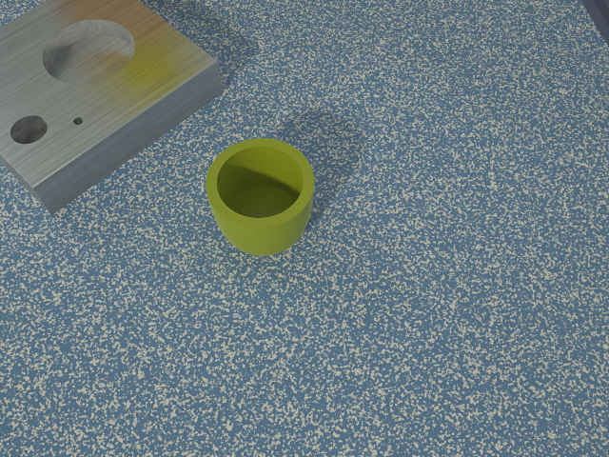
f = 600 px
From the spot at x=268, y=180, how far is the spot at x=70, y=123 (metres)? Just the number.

0.090

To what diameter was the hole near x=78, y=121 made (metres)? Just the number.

0.004

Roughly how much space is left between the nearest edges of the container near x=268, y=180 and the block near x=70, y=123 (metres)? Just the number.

0.047

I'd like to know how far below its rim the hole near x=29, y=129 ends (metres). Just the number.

0.011

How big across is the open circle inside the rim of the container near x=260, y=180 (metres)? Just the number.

0.035

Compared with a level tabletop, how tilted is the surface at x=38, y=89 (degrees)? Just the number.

0

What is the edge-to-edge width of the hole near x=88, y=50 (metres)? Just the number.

0.043

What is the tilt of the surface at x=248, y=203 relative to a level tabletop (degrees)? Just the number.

0

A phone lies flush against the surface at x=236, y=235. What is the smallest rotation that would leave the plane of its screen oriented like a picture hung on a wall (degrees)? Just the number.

4

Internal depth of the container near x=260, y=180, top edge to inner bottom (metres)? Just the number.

0.026

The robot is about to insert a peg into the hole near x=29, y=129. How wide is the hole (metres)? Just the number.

0.016

